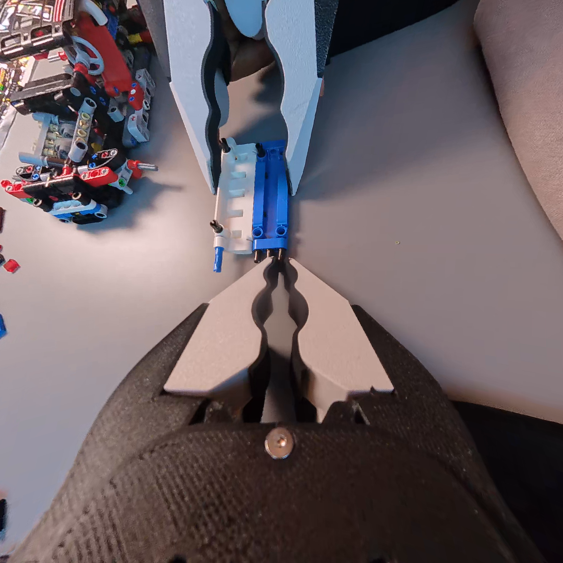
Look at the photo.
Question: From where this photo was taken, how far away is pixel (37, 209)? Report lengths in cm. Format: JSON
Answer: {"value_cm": 20.6}

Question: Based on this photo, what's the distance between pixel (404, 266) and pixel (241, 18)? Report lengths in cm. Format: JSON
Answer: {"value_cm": 17.8}

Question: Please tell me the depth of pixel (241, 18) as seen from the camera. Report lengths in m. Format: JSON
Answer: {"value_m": 0.140}

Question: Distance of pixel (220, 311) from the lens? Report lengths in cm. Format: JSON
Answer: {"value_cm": 9.2}

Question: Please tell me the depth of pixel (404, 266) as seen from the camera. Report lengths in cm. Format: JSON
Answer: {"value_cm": 14.5}

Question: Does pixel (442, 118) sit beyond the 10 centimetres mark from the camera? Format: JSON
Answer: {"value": true}

